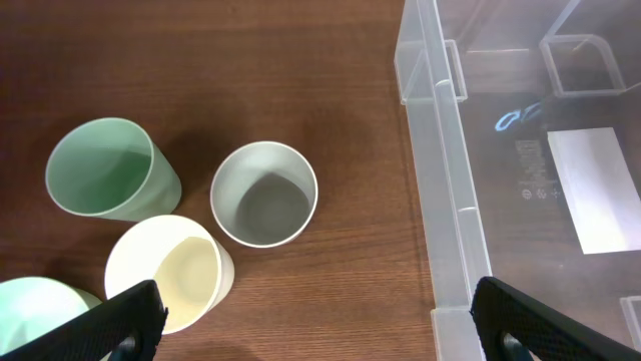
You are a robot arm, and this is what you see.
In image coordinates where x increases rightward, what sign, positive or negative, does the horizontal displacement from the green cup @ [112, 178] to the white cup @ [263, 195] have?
positive
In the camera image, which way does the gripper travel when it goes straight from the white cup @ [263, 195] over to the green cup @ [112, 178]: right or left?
left
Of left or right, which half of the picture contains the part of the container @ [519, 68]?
right
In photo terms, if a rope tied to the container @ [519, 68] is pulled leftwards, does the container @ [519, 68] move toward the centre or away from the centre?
toward the centre
